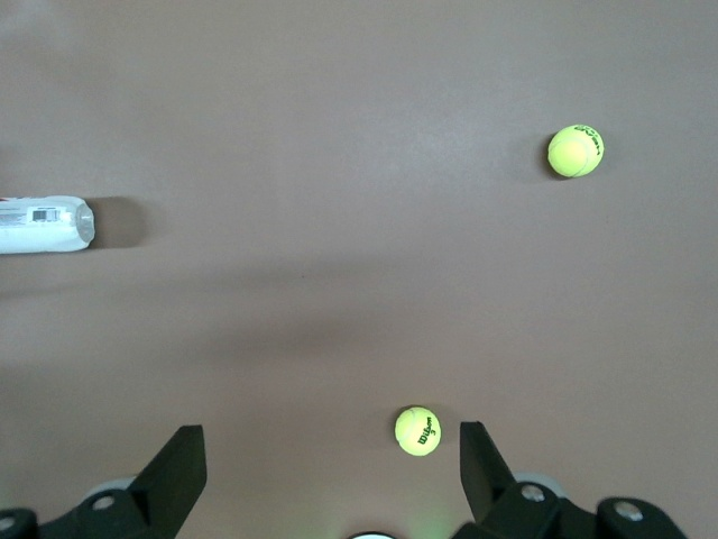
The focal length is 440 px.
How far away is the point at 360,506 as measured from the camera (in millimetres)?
724

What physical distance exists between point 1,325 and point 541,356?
85.8cm

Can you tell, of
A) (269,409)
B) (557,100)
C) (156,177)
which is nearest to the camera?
(557,100)

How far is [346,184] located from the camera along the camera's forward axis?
629 mm

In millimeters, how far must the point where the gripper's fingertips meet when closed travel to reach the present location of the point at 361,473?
613

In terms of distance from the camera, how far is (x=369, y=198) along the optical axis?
63.1 centimetres

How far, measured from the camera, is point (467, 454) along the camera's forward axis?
0.147 meters

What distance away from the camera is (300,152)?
2.046 ft

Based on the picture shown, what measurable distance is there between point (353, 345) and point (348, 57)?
416mm

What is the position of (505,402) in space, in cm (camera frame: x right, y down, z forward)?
(22.5, 20.6, 67.8)

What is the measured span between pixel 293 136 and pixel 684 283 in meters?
0.610

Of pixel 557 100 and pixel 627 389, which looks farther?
pixel 627 389

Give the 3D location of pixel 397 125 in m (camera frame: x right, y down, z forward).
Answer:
(0.050, -0.206, 0.611)

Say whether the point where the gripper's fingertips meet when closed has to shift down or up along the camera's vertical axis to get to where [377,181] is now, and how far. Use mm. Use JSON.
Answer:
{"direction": "up", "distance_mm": 189}

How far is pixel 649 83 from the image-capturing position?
0.585 metres

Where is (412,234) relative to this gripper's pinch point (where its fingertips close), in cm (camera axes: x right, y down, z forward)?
(8.5, -11.4, 47.4)

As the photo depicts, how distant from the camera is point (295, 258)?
0.652 meters

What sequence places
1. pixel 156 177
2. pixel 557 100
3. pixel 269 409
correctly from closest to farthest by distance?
pixel 557 100 → pixel 156 177 → pixel 269 409

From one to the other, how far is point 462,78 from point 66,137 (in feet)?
1.906

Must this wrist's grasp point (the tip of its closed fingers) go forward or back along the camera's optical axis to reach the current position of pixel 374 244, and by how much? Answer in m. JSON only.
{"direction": "forward", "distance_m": 0.479}

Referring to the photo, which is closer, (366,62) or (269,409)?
(366,62)

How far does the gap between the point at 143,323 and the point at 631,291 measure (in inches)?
29.43

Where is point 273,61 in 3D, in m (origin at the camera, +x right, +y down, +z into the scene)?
(-0.124, -0.293, 0.602)

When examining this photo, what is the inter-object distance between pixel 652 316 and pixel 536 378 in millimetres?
193

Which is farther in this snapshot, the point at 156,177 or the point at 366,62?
the point at 156,177

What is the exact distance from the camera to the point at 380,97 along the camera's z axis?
1.985ft

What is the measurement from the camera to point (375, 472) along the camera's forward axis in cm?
71.1
